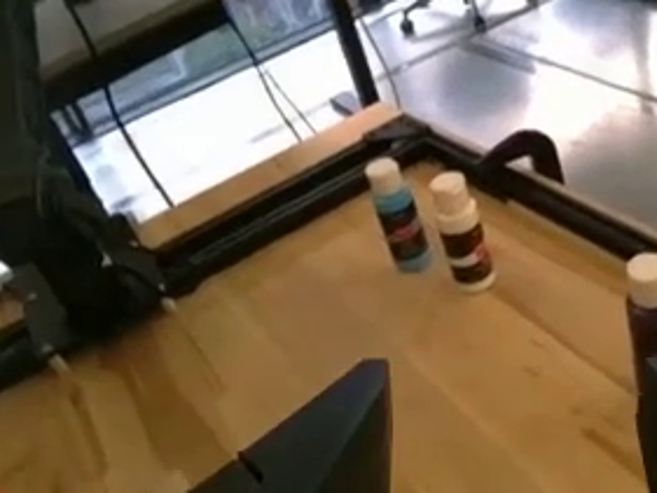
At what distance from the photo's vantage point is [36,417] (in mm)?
675

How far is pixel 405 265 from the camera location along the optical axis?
2.168 ft

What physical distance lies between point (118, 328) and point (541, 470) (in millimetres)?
441

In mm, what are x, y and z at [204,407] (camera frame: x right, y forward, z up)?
(-93, 611, -126)

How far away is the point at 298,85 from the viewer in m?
3.51

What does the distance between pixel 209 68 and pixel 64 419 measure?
3372mm

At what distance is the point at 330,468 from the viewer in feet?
0.23

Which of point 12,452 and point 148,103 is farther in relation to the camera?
point 148,103

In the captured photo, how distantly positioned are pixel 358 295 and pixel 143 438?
204 millimetres

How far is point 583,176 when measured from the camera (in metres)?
2.23

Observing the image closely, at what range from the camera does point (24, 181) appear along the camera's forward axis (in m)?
0.66

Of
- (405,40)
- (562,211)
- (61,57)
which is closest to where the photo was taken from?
(562,211)

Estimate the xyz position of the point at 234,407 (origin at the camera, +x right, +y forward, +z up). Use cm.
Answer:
(-6.9, 59.8, -12.4)

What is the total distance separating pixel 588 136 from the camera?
2410mm

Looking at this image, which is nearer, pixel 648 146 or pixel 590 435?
pixel 590 435

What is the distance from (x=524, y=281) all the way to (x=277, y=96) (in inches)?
116.68

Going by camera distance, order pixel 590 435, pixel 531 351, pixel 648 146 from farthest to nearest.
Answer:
pixel 648 146 > pixel 531 351 > pixel 590 435

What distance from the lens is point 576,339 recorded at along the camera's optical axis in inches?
20.69

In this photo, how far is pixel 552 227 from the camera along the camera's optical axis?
644 millimetres

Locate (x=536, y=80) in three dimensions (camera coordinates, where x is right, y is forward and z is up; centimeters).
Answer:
(81.5, 286.9, 65.0)

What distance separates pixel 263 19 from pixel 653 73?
1.99m

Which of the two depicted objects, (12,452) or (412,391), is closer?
(412,391)

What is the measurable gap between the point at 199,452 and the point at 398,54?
3155 mm
